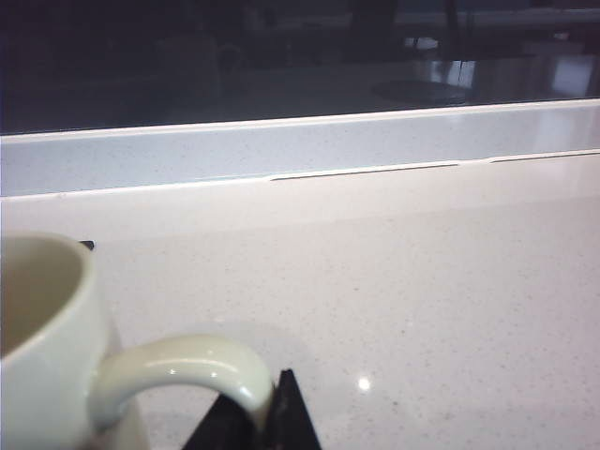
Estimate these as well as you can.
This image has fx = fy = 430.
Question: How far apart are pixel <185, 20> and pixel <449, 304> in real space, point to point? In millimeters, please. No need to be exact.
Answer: 317 millimeters

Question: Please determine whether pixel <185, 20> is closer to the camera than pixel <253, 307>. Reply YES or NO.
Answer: NO

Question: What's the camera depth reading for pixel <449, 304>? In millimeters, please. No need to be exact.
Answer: 235 millimeters

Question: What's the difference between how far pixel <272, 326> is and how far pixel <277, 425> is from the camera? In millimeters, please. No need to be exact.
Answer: 141 millimeters

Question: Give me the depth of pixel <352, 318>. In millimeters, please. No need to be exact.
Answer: 227 millimeters

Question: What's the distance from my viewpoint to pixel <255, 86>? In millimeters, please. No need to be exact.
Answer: 403 millimeters

